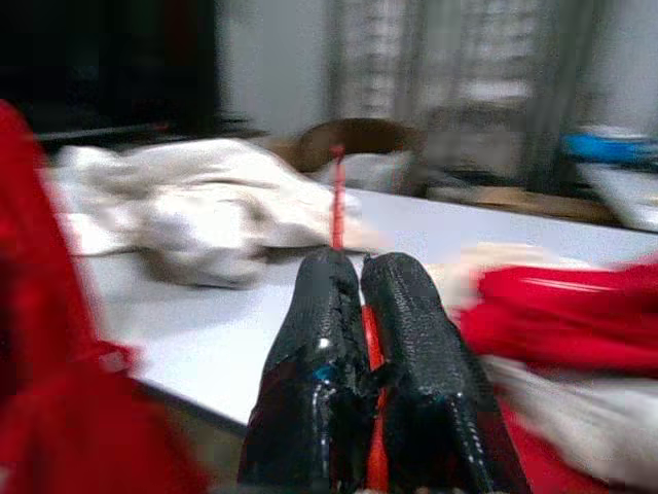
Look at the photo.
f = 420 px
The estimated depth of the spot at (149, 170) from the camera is 65.2 cm.
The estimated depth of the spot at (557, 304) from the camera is 35.1 cm.
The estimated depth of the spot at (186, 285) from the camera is 52.9 cm.
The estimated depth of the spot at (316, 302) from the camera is 7.2 cm.
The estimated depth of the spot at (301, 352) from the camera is 6.1 cm.
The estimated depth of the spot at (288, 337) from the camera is 6.7 cm.
